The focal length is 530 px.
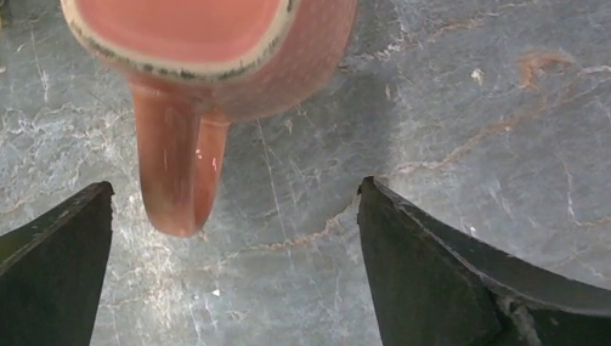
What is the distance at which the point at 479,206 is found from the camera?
0.695 feet

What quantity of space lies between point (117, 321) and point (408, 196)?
0.13 meters

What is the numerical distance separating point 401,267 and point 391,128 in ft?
0.32

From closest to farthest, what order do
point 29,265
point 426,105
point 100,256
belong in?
point 29,265
point 100,256
point 426,105

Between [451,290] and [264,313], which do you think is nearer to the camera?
[451,290]

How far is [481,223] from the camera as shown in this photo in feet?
0.70

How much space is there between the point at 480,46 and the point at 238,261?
12.5 cm

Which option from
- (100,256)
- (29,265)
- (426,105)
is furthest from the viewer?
(426,105)

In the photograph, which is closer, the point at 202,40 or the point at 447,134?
the point at 202,40

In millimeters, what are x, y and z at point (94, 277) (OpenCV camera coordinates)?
(-53, 26, 128)

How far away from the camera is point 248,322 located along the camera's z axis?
0.22 m

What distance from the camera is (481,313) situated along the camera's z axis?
8.0 cm

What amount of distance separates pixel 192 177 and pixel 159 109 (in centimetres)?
2.8

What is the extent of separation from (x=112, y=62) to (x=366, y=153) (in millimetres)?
124

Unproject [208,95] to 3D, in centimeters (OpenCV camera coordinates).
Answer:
(-2.1, -1.6, 10.8)

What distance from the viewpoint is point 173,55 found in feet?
0.33

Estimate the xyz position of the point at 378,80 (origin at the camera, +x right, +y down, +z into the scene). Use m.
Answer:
(0.027, -0.035, 0.202)

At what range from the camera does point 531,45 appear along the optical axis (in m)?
0.20

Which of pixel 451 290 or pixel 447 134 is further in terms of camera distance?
pixel 447 134

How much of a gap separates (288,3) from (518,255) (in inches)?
6.22

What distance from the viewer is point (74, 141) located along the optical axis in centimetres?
20.7

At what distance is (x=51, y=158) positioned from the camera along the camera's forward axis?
208 mm

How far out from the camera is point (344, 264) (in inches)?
8.53
